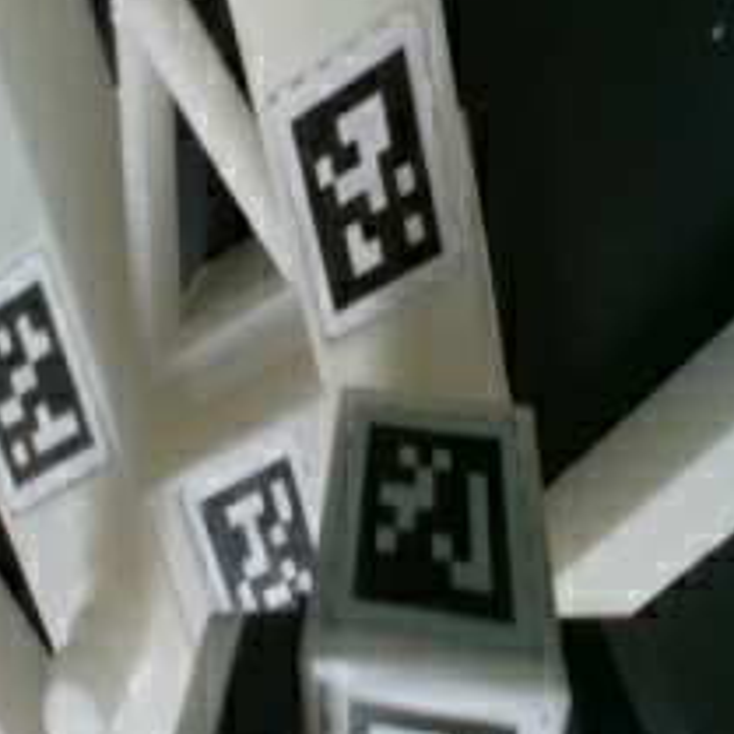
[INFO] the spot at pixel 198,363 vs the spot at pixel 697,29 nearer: the spot at pixel 198,363
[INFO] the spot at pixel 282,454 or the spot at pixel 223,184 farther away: the spot at pixel 223,184
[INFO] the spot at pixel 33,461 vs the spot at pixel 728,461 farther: the spot at pixel 728,461
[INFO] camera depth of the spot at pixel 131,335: 0.13m
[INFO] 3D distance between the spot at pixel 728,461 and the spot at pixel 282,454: 0.13m
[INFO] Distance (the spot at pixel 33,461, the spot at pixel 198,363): 0.04m
